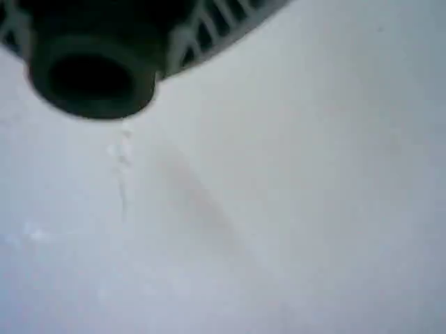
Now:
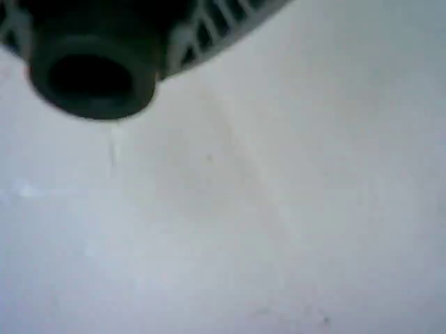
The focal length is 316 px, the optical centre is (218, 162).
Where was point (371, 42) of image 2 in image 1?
[366, 23]
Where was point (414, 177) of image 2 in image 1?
[405, 160]
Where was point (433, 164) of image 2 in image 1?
[423, 147]
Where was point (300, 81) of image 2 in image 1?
[294, 64]
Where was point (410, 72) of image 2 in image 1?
[404, 55]
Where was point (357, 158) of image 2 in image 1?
[349, 141]
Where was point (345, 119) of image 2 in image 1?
[339, 102]
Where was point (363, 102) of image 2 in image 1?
[357, 86]
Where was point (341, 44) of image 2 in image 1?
[336, 25]
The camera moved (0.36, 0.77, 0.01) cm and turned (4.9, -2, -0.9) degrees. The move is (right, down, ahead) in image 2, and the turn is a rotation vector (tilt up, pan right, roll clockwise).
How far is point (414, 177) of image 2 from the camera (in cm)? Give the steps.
Match in image 1: (405, 160)
Lens distortion: small
Without the rotation = (405, 160) rotated by (-4.9, 2, 0.9) degrees = (421, 190)
Shift in y = 190 - 177 = 13 px
Pixels from centre = 190 - 162 = 28 px
Depth = (focal length * move down - pixels from centre * move ahead) / shift = (316 * 0.77 - 28 * 0.01) / 13 = (243.32 - 0.28) / 13 = 243.04 / 13 = 18.7 cm
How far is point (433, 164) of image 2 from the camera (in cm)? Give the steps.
Match in image 1: (423, 147)
Lens distortion: small
Without the rotation = (423, 147) rotated by (-4.9, 2, 0.9) degrees = (439, 177)
Shift in y = 177 - 164 = 13 px
Pixels from centre = 177 - 162 = 15 px
Depth = (focal length * move down - pixels from centre * move ahead) / shift = (316 * 0.77 - 15 * 0.01) / 13 = (243.32 - 0.15) / 13 = 243.17 / 13 = 18.7 cm
